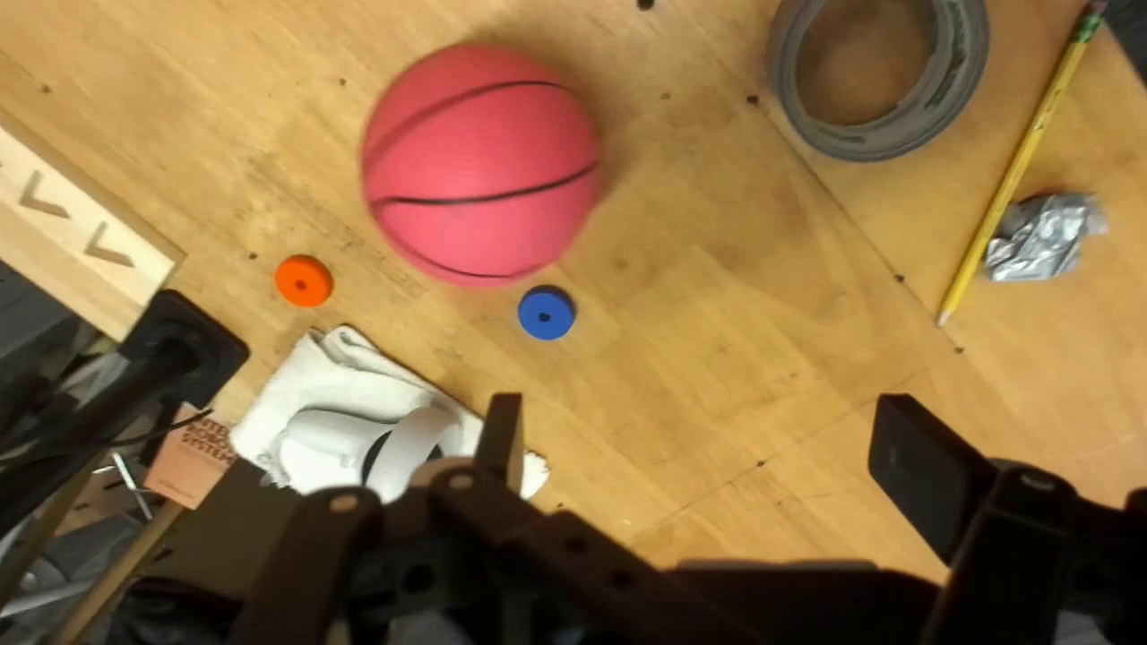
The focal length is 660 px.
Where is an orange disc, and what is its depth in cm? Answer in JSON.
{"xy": [304, 281], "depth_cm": 45.4}
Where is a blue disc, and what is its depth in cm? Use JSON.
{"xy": [547, 312], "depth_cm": 43.2}
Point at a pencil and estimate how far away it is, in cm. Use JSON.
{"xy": [1013, 176], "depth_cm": 34.9}
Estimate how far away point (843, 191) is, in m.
0.372
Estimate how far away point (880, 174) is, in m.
0.364
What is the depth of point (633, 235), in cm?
40.4
